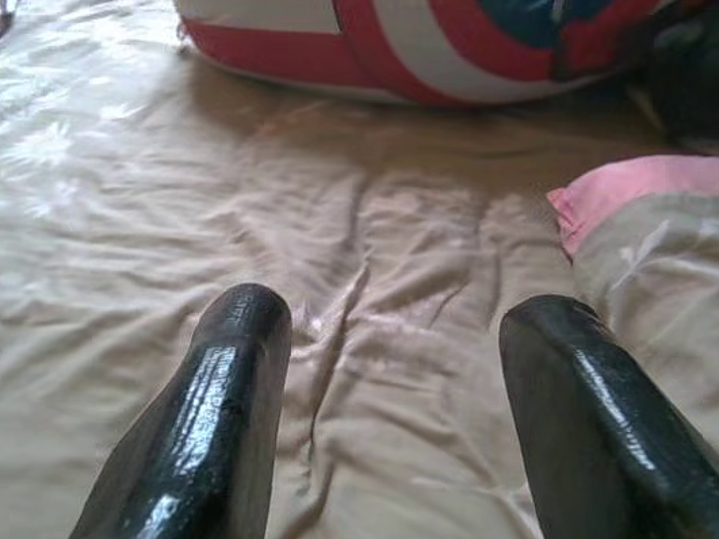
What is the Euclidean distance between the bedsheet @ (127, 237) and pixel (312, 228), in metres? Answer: approx. 0.189 m
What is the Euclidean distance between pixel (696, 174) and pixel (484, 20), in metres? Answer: approx. 0.285 m
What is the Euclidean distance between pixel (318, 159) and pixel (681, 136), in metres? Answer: approx. 0.451 m
